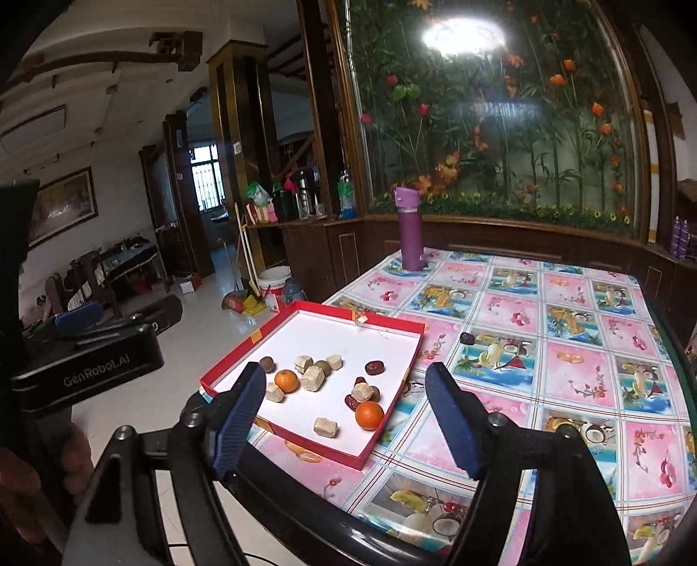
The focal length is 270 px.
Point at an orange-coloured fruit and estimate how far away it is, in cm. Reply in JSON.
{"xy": [369, 413], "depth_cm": 27.3}
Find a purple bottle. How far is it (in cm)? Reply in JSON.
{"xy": [407, 199], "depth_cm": 63.1}
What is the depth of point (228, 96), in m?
1.667
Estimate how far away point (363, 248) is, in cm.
175.3
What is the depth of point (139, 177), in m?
3.459
